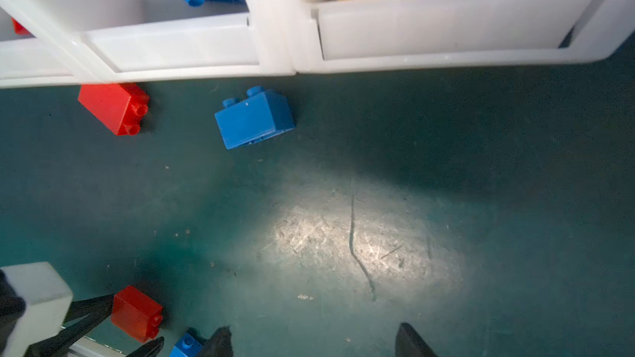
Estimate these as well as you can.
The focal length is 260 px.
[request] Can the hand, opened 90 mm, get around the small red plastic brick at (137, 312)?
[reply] yes
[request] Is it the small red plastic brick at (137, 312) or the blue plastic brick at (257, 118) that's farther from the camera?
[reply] The small red plastic brick is further.
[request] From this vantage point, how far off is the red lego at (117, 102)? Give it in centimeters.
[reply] About 17.5 cm from the camera.
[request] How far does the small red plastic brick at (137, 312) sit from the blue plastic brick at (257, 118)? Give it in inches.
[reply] approx 7.8 in
